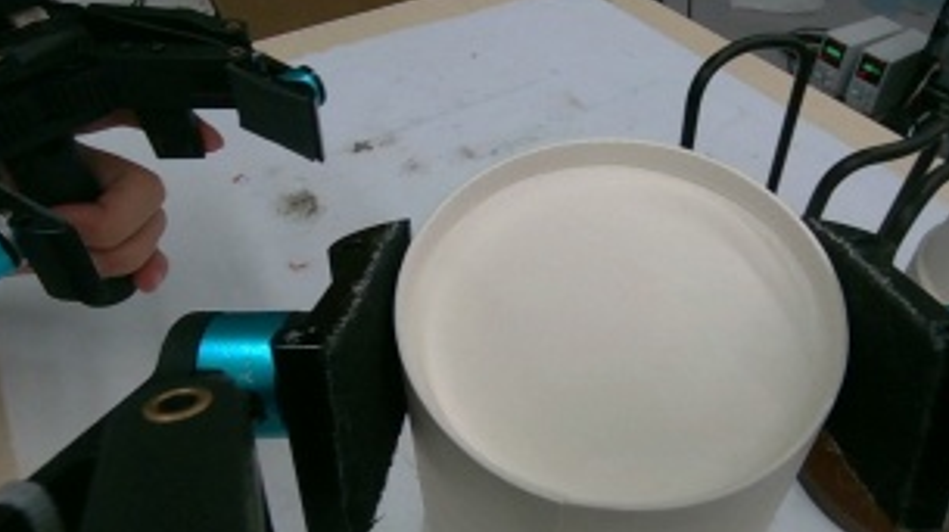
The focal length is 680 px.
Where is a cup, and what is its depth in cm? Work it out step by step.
Pixel: (620, 331)
Opposite edges: (412, 410), (829, 410)
Apparent size = 829 − 412 = 417 px
Actual size ≈ 4.9 cm
Distance from the camera = focal length × actual size / apparent size = 680 × 4.9 / 417 = 8.0 cm
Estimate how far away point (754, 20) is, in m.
2.10
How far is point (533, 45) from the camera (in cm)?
55.2
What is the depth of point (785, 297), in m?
0.09
